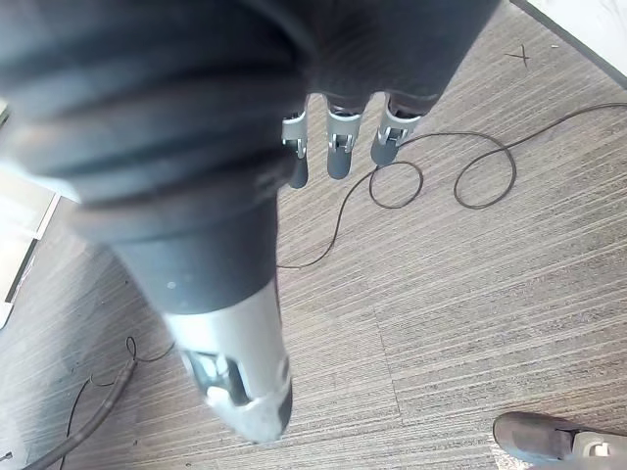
Pixel 435,51 is at a depth of 3.1 inches.
Measured point to point, pixel 601,101 and pixel 435,51 are 32.2 inches apart.
Of the pair pixel 601,101 and pixel 274,310, the one farther out is pixel 601,101.
Of pixel 179,137 and pixel 86,359, the camera is farther from pixel 86,359.
The distance between the lens and pixel 130,168 is 2.1 inches.
